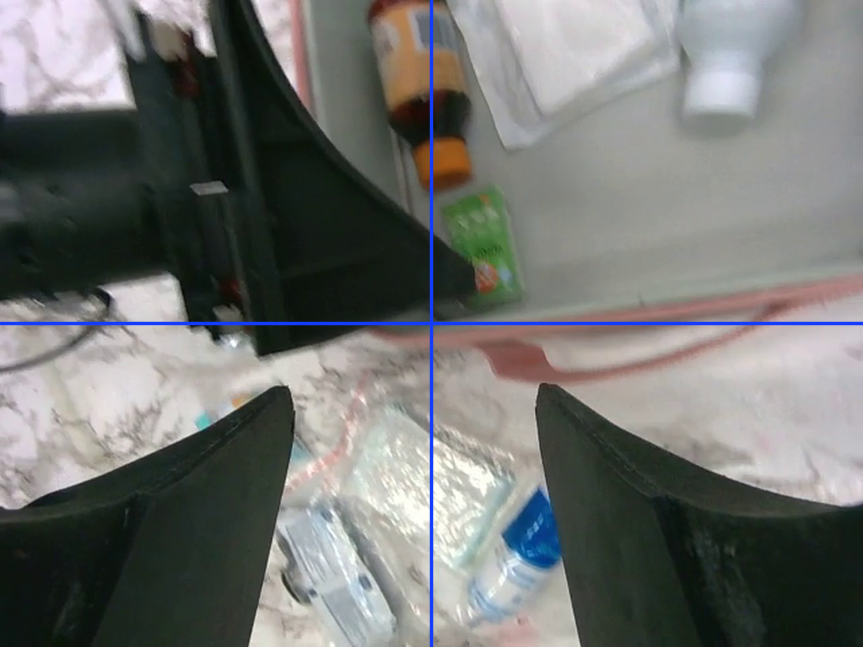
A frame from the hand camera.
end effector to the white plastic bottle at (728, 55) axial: 0.140 metres.
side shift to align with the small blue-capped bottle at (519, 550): 0.050 metres to the right.
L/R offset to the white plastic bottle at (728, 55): 0.127 metres to the right.
